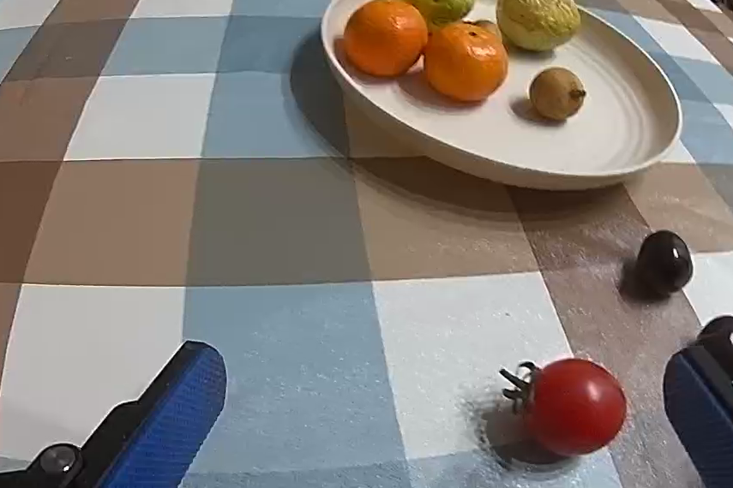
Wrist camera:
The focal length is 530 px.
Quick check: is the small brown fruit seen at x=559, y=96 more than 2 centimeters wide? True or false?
True
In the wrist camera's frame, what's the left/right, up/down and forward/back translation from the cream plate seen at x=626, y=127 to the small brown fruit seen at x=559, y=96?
Left: 5.1 centimeters, up: 1.3 centimeters and back: 3.0 centimeters
